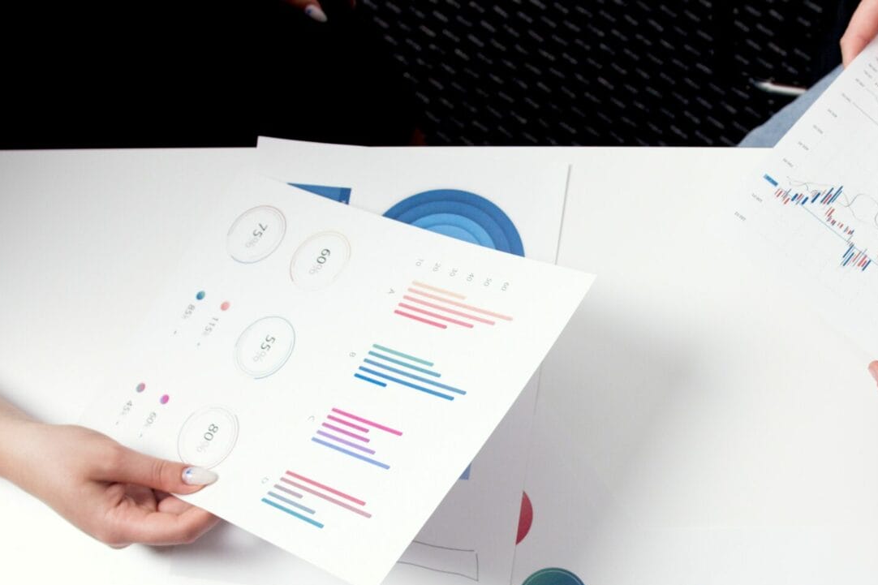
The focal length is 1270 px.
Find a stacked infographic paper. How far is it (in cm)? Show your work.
Position in the image: (335, 370)
Edge pixels: (92, 407), (559, 333)
Span in the image = √((559 - 92)² + (407 - 333)²) = 473 px
Real span ≈ 27.1 cm
Distance from the camera = focal length · real span / span in the image = 1270 · 27.1 / 473 = 72.8 cm
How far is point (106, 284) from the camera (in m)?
0.816
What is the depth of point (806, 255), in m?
0.767
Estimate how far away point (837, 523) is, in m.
0.756
